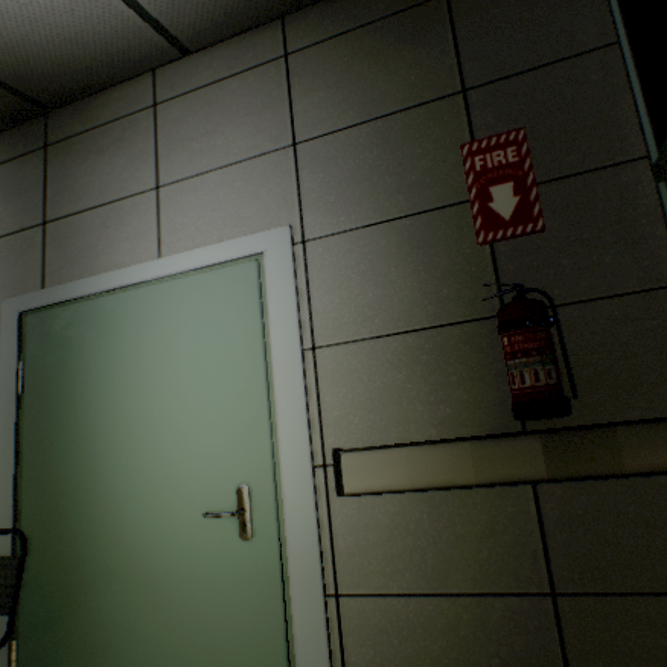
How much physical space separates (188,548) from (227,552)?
207 millimetres

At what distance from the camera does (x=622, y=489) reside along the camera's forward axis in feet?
5.26

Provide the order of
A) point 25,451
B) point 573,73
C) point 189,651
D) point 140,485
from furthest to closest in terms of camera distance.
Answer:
1. point 25,451
2. point 140,485
3. point 189,651
4. point 573,73

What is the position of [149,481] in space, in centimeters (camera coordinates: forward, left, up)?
(240, 84, -68)

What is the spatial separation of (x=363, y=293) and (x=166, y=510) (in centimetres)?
134

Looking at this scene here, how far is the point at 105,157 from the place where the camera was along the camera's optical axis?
280 cm

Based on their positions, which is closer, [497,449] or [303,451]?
[497,449]

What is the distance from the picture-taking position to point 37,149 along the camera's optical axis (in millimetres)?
3043

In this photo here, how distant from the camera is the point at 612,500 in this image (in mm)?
1614

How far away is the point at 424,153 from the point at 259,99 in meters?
0.93

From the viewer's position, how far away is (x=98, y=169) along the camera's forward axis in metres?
2.81

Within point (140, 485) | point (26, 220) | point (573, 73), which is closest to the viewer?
point (573, 73)

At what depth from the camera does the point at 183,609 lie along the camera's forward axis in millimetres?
2257

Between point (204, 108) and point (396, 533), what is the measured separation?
2.24 m

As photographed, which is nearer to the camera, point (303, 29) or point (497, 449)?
point (497, 449)

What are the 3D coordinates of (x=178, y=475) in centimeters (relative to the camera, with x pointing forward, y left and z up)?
(234, 69, -64)

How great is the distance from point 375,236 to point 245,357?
31.3 inches

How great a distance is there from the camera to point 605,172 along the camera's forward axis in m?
1.71

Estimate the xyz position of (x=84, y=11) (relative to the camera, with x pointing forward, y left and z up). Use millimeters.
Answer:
(2293, 1149, 1506)

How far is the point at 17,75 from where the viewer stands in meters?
2.69

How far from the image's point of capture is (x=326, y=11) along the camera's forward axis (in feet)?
7.52

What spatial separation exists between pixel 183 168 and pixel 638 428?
236cm

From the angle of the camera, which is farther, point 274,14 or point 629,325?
point 274,14
